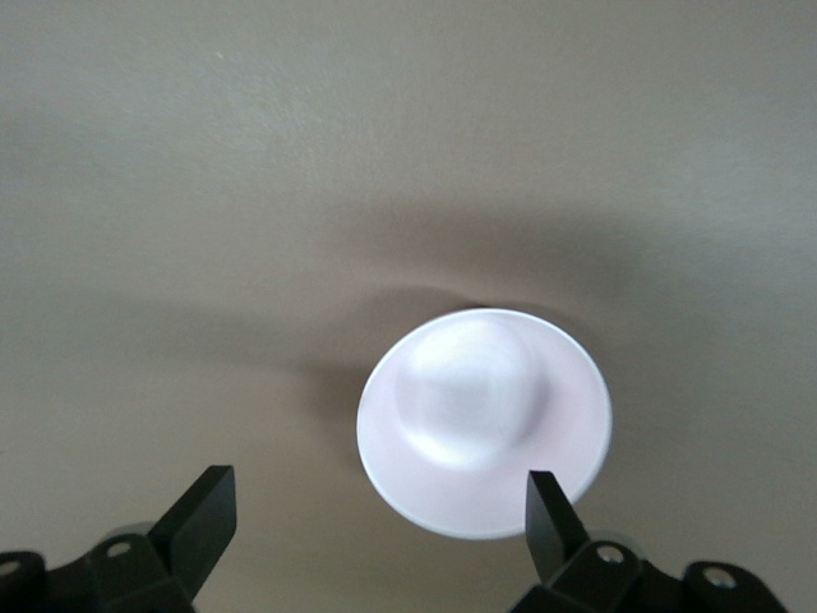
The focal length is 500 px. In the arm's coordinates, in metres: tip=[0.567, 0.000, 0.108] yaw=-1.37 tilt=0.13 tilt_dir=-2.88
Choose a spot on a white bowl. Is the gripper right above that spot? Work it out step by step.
White bowl: pixel (487, 396)
Where the gripper would land: (391, 387)
Error right in the picture ≈ 0.052 m
Error up in the picture ≈ -0.010 m
Picture right, in the arm's axes = (cos(yaw), sin(yaw)) = (cos(-1.37), sin(-1.37)) = (0.199, -0.980)
Picture up, in the arm's axes = (-sin(yaw), cos(yaw)) = (0.980, 0.199)
Move = error right × picture right + error up × picture up = 0.052 × (0.199, -0.980) + (-0.010) × (0.980, 0.199) = (0.001, -0.053) m
New position = tip + move = (0.567, 0.000) + (0.001, -0.053) = (0.568, -0.053) m
Distance to move = √(0.001² + (-0.053)²) = 0.053 m
Lined up (within 0.02 m)? 0.053 ≥ 0.02, so no
